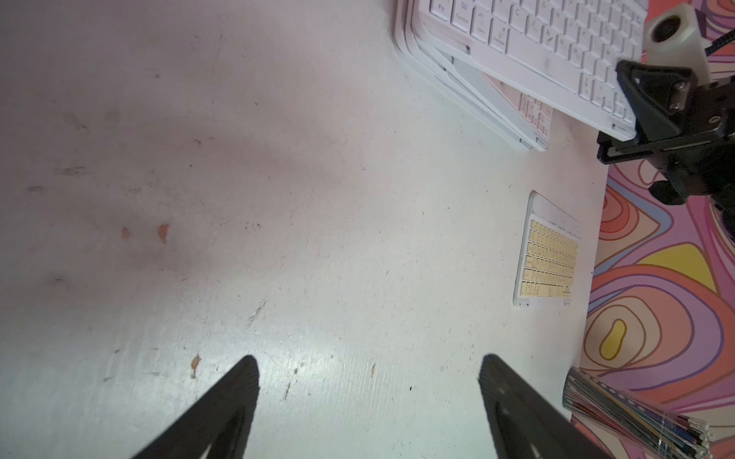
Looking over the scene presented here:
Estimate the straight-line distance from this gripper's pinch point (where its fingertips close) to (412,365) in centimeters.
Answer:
15.2

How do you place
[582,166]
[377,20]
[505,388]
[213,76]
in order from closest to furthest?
[505,388]
[213,76]
[377,20]
[582,166]

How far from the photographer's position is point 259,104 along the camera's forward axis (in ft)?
0.440

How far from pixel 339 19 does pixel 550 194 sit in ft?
1.272

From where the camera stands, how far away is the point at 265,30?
133 mm

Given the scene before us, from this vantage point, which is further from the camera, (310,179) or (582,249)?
(582,249)

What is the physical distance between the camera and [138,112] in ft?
0.348

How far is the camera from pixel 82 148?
0.320 ft

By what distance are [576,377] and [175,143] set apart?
0.735 m

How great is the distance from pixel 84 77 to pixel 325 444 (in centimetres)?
22.4

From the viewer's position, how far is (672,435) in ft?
1.357

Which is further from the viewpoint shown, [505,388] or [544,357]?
[544,357]

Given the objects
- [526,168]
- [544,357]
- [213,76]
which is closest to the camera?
[213,76]

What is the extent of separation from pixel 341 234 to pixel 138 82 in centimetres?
11.8

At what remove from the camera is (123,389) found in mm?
110

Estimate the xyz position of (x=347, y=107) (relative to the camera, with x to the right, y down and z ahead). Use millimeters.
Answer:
(-13, -72, 166)

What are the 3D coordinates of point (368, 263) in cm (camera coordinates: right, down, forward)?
(0.0, 2.6, 18.6)

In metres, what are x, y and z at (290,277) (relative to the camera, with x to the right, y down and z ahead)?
(-0.046, 0.029, 0.152)

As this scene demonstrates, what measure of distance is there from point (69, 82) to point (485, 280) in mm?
333

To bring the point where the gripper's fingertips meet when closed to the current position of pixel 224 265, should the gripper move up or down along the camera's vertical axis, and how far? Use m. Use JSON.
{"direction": "up", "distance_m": 0.031}

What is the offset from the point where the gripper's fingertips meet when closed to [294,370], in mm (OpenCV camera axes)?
(-45, 33, 63)

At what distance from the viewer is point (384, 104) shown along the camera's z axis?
0.607 feet

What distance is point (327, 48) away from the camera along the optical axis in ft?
0.509

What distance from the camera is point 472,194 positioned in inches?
10.34

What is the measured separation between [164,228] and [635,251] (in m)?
0.854

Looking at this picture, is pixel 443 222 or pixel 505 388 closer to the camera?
pixel 505 388

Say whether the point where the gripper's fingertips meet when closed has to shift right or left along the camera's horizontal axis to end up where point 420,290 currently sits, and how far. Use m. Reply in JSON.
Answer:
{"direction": "right", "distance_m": 0.046}
